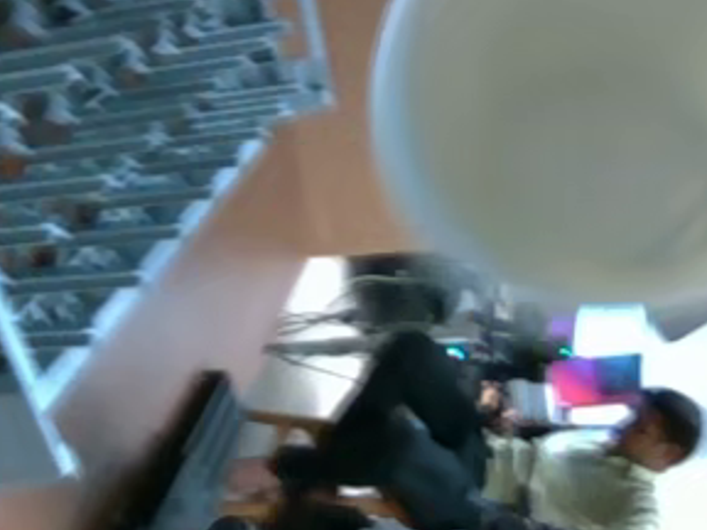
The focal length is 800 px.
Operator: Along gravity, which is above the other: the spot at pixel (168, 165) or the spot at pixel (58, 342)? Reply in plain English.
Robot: The spot at pixel (58, 342) is higher.
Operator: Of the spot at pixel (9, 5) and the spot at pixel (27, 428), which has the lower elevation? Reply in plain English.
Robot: It's the spot at pixel (9, 5).
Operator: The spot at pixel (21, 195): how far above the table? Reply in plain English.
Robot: It's 26 mm up.
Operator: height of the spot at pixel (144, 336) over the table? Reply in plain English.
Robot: It's 0 mm up.
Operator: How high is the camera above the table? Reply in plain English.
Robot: The camera is at 298 mm.
